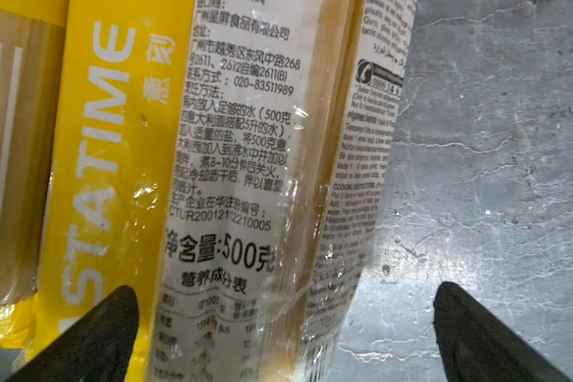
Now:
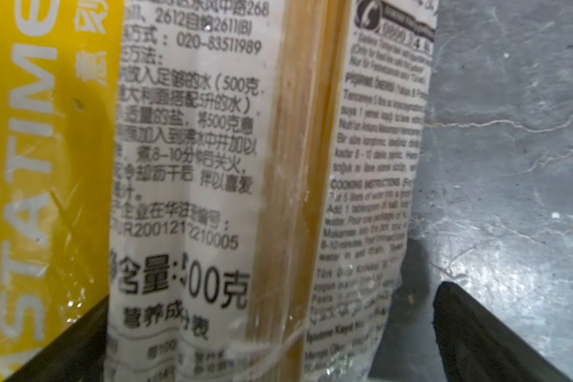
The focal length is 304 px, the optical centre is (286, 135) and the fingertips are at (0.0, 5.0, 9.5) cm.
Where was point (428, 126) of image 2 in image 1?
[405, 144]
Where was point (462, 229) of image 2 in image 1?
[425, 221]
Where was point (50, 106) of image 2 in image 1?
[120, 119]
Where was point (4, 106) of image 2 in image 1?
[78, 115]
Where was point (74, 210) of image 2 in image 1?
[133, 202]
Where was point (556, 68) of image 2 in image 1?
[494, 108]
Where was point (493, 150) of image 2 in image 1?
[449, 164]
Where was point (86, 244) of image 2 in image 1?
[142, 229]
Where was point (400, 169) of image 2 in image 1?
[376, 176]
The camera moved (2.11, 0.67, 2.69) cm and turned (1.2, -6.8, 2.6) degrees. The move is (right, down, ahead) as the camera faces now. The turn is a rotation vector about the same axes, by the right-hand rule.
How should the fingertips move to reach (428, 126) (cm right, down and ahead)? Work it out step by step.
In image 1: (405, 144)
Lens distortion: small
With the camera's turn undone = (405, 144) rotated by (-1.2, 6.8, -2.6) degrees = (449, 145)
Parallax in x = 449 − 428 = 21 px
Pixels from centre = 449 − 286 = 163 px
Depth = (focal length × move right − pixels from centre × move ahead) ÷ parallax = (304 × 2.11 − 163 × 2.69) ÷ 21 = (641.44 − 438.47) ÷ 21 = 202.97 ÷ 21 = 9.7 cm
Right of the camera = (x − centre x) × depth ÷ focal length = (428 − 286) × 9.7 ÷ 304 = 4.5 cm
Down from the camera = (y − centre y) × depth ÷ focal length = (126 − 135) × 9.7 ÷ 304 = -0.3 cm
Offset = (right, down, depth) − fingertips = (4.5, -0.3, 9.7) − (0.0, 5.0, 9.5) = (4.5, -5.3, 0.2) cm
Would the fingertips close on that exact spot? no
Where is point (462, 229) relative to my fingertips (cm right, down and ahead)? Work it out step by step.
In image 1: (425, 221)
Lens distortion: small, but non-square pixels can throw off triangulation
Depth ≈ 9.9 cm
Right of the camera ≈ 5.8 cm
Down from the camera ≈ 2.9 cm
Offset = (right, down, depth) − fingertips = (5.8, 2.9, 9.9) − (0.0, 5.0, 9.5) = (5.8, -2.1, 0.4) cm
Would the fingertips close on that exact spot? no
